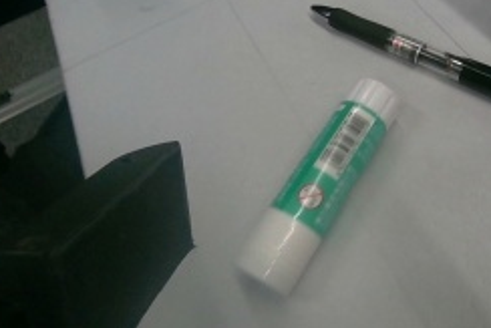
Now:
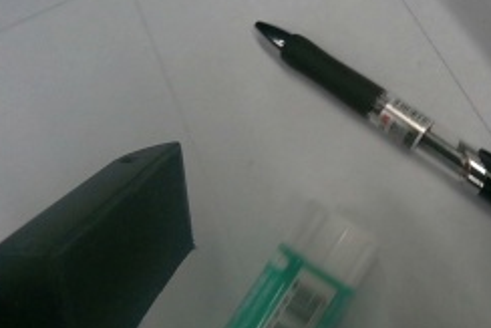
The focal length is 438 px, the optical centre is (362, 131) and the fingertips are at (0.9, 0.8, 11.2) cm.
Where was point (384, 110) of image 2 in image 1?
[395, 39]
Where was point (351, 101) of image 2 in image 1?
[374, 41]
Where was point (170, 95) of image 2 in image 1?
[258, 54]
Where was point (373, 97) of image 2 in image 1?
[388, 34]
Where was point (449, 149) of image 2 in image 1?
[438, 57]
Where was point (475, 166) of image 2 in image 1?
[456, 61]
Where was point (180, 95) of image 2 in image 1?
[264, 53]
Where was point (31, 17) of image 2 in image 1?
[163, 22]
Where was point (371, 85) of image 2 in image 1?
[386, 28]
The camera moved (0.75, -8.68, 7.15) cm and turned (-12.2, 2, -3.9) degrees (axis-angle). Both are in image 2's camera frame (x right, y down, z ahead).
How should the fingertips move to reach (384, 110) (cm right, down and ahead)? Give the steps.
Match in image 1: (395, 39)
Lens distortion: small
With the camera's turn undone = (395, 39) rotated by (12.2, -2, 3.9) degrees = (391, -62)
Shift in y = -62 - 110 = -172 px
Pixels from centre = -62 - 131 = -193 px
Depth = (focal length × move down - pixels from centre × move ahead) / shift = (438 × (-8.68) - (-193) × 7.15) / (-172) = (-3801.84 - (-1379.95)) / (-172) = -2421.89 / (-172) = 14.1 cm
Right of the camera = (x - centre x) × depth / focal length = (384 - 362) × 14.1 / 438 = 0.7 cm
Down from the camera = (y - centre y) × depth / focal length = (110 - 131) × 14.1 / 438 = -0.7 cm
From the fingertips = (right, down, depth) - fingertips = (0.7, -0.7, 14.1) - (0.9, 0.8, 11.2) = (-0.2, -1.5, 2.9) cm
If I closed now, would that point be between the fingertips? no
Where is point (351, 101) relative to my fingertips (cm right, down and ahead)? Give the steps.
Match in image 1: (374, 41)
Lens distortion: small
With the camera's turn undone = (374, 41) rotated by (12.2, -2, 3.9) degrees = (369, -62)
Shift in y = -62 - 101 = -163 px
Pixels from centre = -62 - 131 = -193 px
Depth = (focal length × move down - pixels from centre × move ahead) / shift = (438 × (-8.68) - (-193) × 7.15) / (-163) = (-3801.84 - (-1379.95)) / (-163) = -2421.89 / (-163) = 14.9 cm
Right of the camera = (x - centre x) × depth / focal length = (351 - 362) × 14.9 / 438 = -0.4 cm
Down from the camera = (y - centre y) × depth / focal length = (101 - 131) × 14.9 / 438 = -1.0 cm
From the fingertips = (right, down, depth) - fingertips = (-0.4, -1.0, 14.9) - (0.9, 0.8, 11.2) = (-1.3, -1.8, 3.7) cm
If I closed now, would that point be between the fingertips? no
